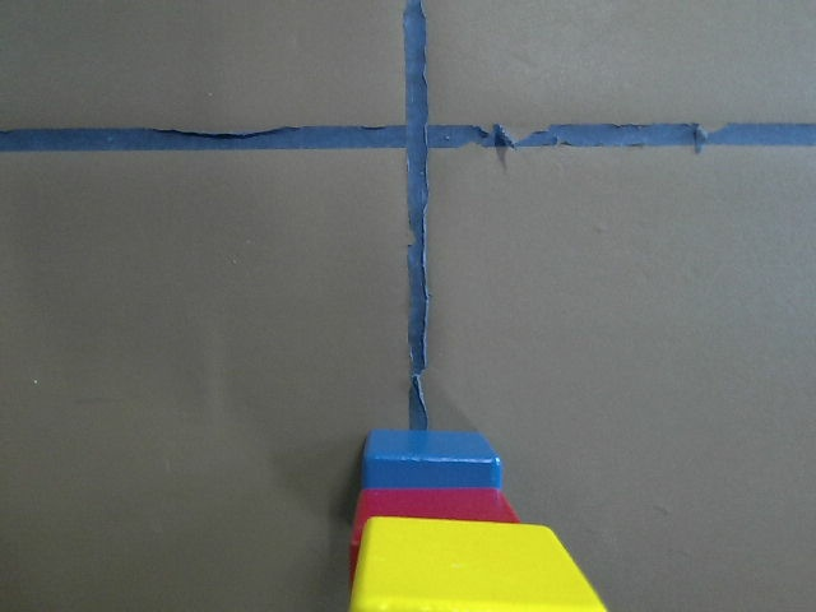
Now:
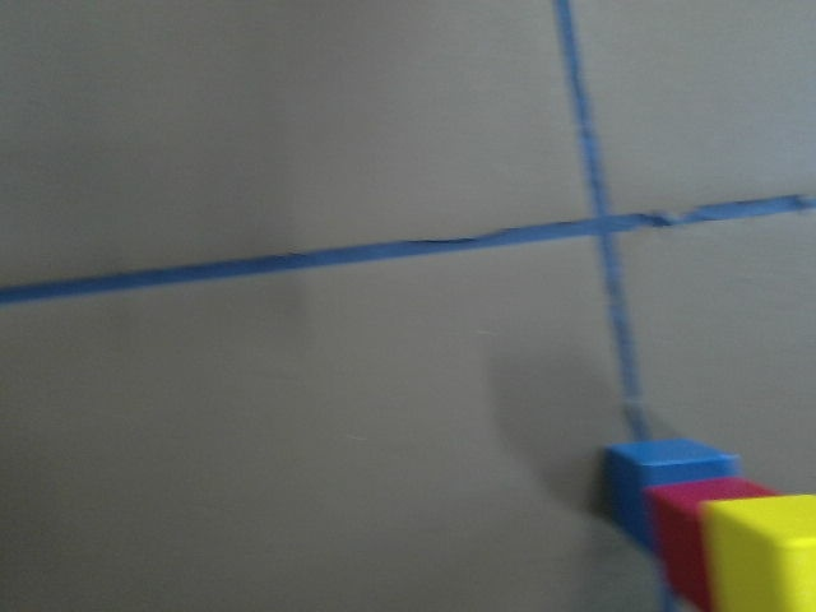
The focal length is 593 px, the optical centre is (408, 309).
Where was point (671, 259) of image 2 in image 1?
[505, 194]
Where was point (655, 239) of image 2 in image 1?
[488, 164]
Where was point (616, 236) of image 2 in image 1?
[437, 153]
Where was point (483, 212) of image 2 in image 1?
[261, 96]
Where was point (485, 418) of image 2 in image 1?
[221, 371]
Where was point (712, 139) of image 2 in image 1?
[585, 42]
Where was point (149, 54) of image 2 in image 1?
out of view
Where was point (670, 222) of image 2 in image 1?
[511, 145]
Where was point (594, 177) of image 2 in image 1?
[418, 71]
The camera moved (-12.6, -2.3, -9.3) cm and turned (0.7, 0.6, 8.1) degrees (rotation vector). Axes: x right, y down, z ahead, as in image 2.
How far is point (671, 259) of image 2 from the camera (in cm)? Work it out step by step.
Match in image 1: (505, 194)
Lens distortion: small
Without the rotation = (505, 194) rotated by (-0.7, -0.6, -8.1) degrees = (482, 190)
Shift in x = 482 − 671 = -189 px
Pixels from centre = 482 − 408 = 74 px
Depth = (focal length × move right − pixels from centre × move ahead) ÷ shift = (593 × (-12.6) − 74 × (-9.3)) ÷ (-189) = (-7471.8 − (-688.2)) ÷ (-189) = -6783.6 ÷ (-189) = 35.9 cm
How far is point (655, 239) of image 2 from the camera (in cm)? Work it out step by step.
Match in image 1: (488, 164)
Lens distortion: small
Without the rotation = (488, 164) rotated by (-0.7, -0.6, -8.1) degrees = (461, 162)
Shift in x = 461 − 655 = -194 px
Pixels from centre = 461 − 408 = 53 px
Depth = (focal length × move right − pixels from centre × move ahead) ÷ shift = (593 × (-12.6) − 53 × (-9.3)) ÷ (-194) = (-7471.8 − (-492.9)) ÷ (-194) = -6978.9 ÷ (-194) = 36.0 cm
